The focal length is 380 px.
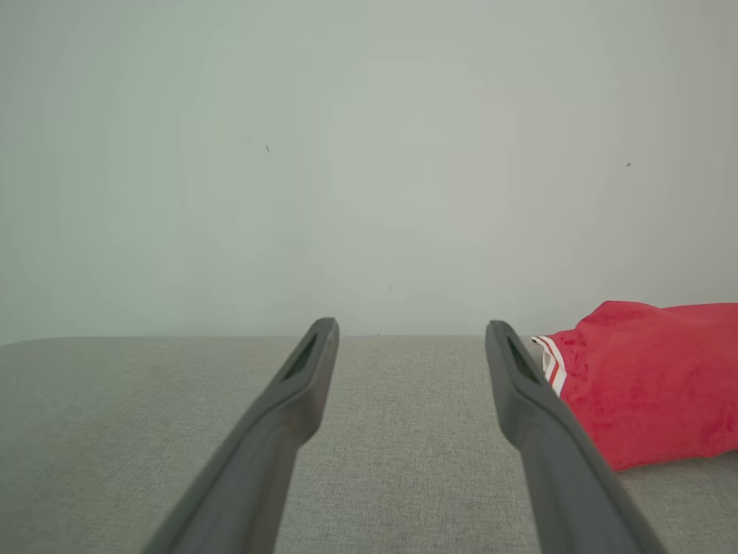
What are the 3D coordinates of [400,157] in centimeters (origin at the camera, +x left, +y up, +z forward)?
(-4.9, 18.3, 57.9)

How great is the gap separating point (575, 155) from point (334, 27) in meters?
0.393

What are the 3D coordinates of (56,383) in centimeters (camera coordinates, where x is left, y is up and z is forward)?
(35.1, -12.0, 45.7)

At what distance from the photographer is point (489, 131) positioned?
0.541 metres

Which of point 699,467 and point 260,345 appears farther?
point 260,345

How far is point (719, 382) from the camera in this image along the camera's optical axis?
0.835 ft

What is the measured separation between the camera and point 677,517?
206 millimetres

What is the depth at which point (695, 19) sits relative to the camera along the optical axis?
1.439 ft

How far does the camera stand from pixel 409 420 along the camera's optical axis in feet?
1.023

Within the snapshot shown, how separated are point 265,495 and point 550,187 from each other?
600mm

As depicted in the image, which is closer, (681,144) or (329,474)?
(329,474)

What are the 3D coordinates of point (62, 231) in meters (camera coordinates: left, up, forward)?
(0.542, 0.080, 0.721)

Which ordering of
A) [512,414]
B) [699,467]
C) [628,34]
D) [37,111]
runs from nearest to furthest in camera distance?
[512,414], [699,467], [628,34], [37,111]

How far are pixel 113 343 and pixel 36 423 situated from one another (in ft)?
0.609

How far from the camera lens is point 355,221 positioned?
627mm

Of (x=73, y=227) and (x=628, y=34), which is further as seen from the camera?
(x=73, y=227)

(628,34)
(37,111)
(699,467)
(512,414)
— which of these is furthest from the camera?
(37,111)

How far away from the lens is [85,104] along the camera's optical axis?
0.630 metres

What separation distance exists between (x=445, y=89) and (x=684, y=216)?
423mm

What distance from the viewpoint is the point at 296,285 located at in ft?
2.253

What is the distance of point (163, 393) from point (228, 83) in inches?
17.37

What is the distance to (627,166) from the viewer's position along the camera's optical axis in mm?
522

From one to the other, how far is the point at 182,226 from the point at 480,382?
0.564 m
